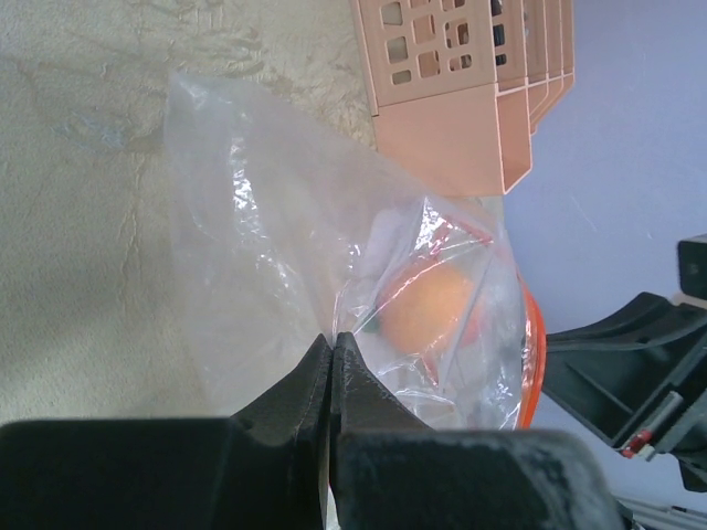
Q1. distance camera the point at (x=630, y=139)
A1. 51.3 centimeters.

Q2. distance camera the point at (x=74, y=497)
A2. 2.9 centimeters.

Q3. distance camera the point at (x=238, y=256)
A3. 20.5 centimeters.

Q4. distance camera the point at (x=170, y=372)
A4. 18.3 centimeters.

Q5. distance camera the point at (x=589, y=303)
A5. 61.3 centimeters.

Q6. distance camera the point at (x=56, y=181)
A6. 14.6 centimeters.

